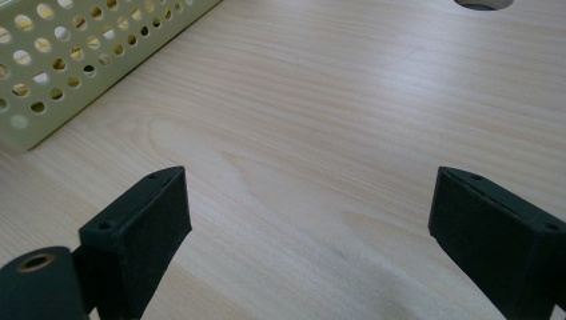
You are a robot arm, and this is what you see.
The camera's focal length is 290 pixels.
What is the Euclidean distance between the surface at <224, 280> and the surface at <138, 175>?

About 93 millimeters

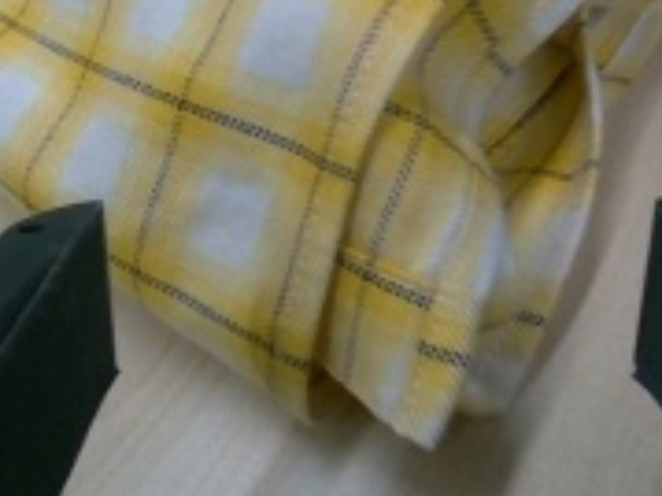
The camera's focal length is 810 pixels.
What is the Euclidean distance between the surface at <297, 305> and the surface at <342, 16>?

About 45 millimeters

